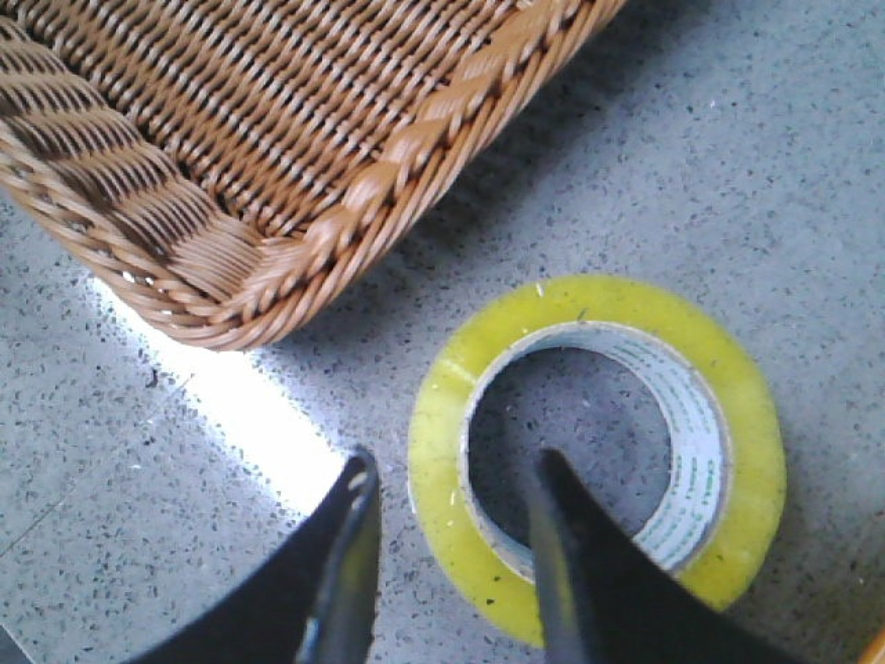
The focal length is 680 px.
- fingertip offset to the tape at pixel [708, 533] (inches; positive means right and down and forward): (3.0, 2.2, 2.5)
